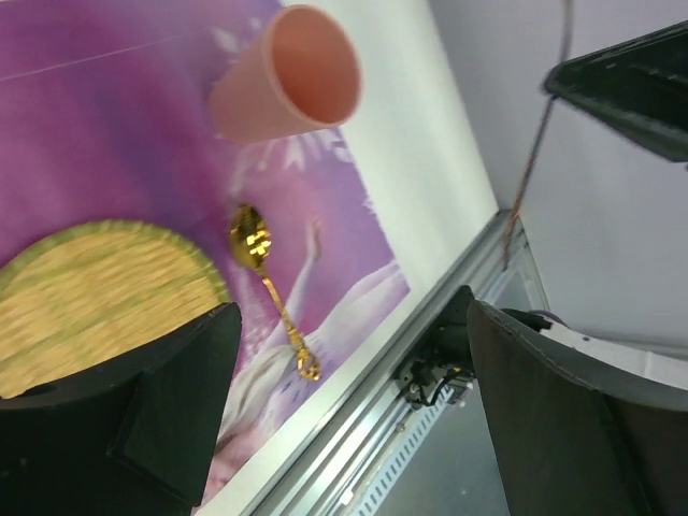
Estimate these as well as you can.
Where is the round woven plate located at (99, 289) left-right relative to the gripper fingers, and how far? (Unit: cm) left 18.9
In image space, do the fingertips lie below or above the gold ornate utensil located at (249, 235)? below
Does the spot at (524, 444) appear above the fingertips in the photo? no
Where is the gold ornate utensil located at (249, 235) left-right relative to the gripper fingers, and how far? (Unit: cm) left 9.3
